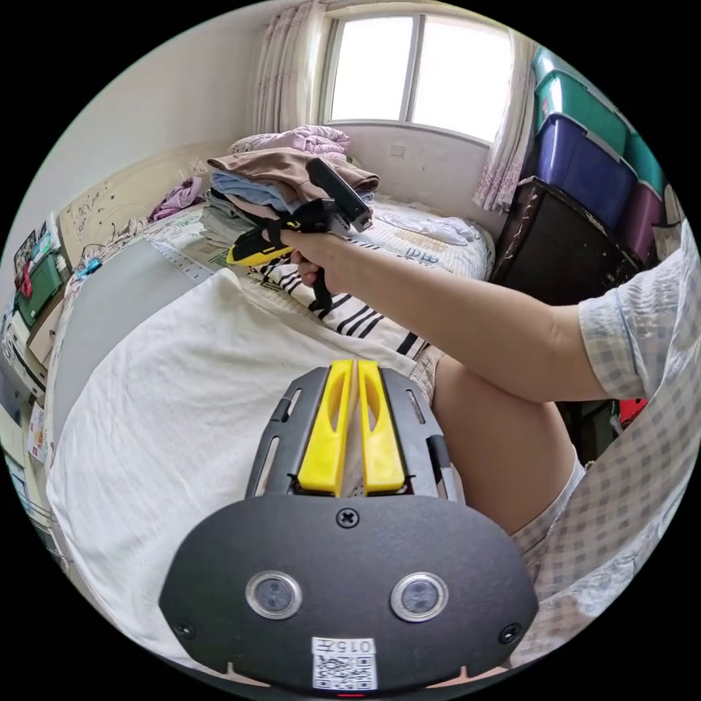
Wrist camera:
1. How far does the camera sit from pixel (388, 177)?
It's 1.120 m away.
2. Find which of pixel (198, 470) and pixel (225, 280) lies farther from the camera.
My answer is pixel (225, 280).
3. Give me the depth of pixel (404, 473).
Looks like 0.063 m.
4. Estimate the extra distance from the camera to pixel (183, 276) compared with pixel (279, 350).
Pixel (183, 276) is farther by 0.125 m.
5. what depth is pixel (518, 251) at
The camera is 0.593 m from pixel (518, 251).
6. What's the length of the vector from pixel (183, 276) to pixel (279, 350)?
They're about 0.383 m apart.
